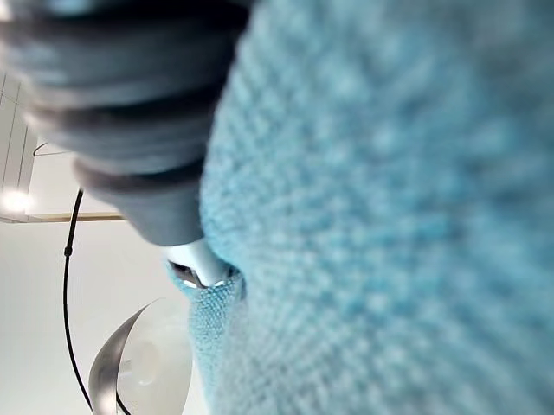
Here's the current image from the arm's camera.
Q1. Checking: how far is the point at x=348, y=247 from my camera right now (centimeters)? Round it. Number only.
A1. 4

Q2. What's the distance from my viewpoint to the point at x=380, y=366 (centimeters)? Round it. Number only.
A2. 4

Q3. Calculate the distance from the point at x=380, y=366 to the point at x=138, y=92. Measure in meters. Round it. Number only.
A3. 0.07

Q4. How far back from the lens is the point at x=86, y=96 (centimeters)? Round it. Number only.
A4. 6

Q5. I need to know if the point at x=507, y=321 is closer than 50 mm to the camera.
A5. Yes

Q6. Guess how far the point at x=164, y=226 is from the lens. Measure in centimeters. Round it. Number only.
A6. 10

